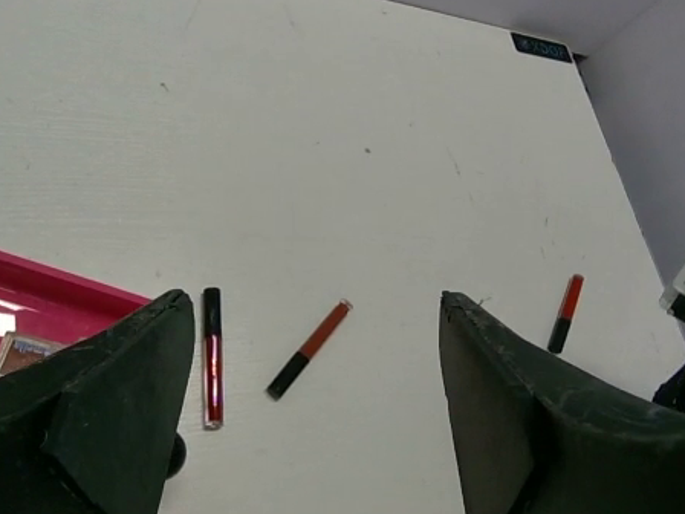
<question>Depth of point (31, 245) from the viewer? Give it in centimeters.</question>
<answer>42.8</answer>
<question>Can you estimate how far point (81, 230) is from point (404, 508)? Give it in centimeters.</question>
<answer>33.1</answer>
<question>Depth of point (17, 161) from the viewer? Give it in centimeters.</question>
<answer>44.5</answer>
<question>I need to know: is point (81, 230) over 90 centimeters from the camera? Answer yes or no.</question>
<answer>No.</answer>
